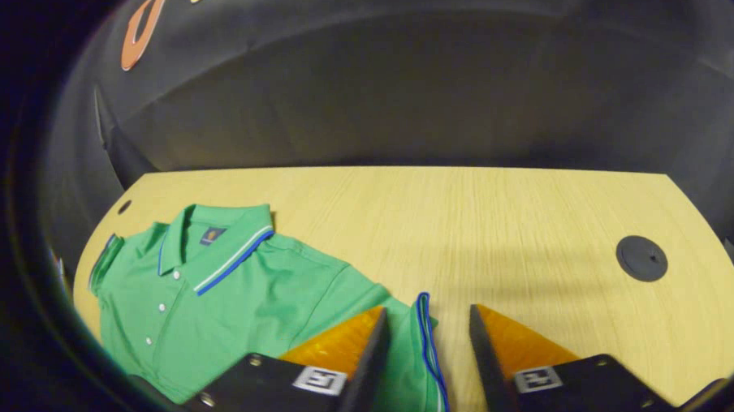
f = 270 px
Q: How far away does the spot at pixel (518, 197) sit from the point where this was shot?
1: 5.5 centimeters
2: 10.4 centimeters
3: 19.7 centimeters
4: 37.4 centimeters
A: 3: 19.7 centimeters
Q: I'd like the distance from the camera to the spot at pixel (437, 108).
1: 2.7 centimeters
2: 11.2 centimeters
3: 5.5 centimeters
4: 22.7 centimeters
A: 4: 22.7 centimeters
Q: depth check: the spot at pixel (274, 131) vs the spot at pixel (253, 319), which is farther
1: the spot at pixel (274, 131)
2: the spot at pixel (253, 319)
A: 1: the spot at pixel (274, 131)
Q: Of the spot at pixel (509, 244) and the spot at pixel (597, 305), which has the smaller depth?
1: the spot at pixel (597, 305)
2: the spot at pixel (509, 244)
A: 1: the spot at pixel (597, 305)
